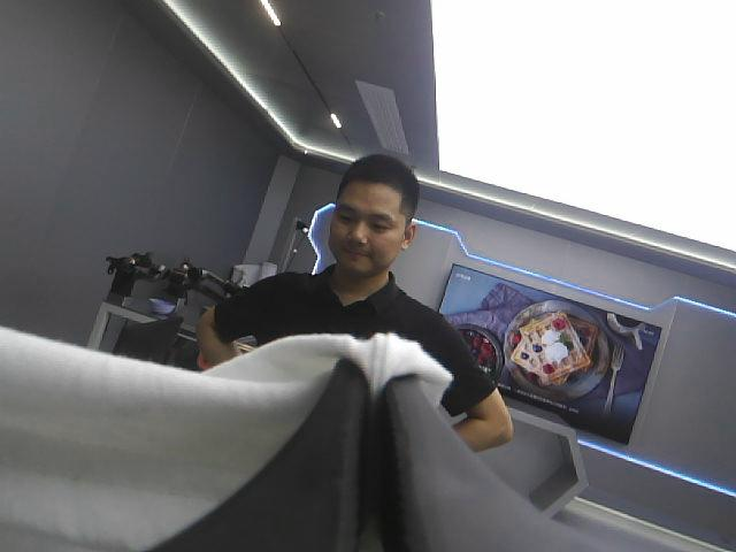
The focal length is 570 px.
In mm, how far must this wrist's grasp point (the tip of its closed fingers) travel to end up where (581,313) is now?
5480

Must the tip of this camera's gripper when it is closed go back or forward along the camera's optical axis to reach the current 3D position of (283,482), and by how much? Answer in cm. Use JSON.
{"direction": "back", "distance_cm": 4.8}

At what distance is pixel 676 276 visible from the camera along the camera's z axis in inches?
202.90

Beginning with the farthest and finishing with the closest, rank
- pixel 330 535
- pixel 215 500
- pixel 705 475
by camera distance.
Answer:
pixel 705 475 → pixel 215 500 → pixel 330 535

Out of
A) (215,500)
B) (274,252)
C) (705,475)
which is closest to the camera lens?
(215,500)

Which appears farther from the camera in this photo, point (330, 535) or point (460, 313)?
point (460, 313)

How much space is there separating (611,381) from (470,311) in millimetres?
1343

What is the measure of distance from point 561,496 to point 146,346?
339.6 cm

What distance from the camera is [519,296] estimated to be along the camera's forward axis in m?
5.332

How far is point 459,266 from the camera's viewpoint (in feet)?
18.036

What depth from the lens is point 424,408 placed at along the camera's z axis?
9.5cm

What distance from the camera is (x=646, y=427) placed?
4902 millimetres

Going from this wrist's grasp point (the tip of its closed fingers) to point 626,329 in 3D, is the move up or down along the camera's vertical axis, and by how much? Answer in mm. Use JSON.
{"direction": "down", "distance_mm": 685}

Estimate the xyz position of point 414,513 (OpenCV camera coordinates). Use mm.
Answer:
(6, 31, 67)

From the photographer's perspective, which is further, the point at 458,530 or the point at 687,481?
the point at 687,481

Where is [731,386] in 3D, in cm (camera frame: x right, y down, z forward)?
(309.5, 116.8, 486.0)

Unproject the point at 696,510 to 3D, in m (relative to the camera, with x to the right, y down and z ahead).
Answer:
(2.679, 2.122, 4.654)

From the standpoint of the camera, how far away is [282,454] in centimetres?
8.2

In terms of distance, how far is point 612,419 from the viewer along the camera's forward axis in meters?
4.975

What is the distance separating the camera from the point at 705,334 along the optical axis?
196.44 inches

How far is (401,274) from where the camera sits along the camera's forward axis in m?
5.620

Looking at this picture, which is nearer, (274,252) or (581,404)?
(581,404)

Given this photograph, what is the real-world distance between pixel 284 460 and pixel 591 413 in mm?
5496

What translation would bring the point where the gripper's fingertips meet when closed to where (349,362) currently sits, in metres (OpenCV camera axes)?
(-0.005, -0.009, -0.008)

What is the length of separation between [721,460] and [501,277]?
230.9 centimetres

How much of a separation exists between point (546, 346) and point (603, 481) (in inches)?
46.55

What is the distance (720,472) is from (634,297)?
1.554m
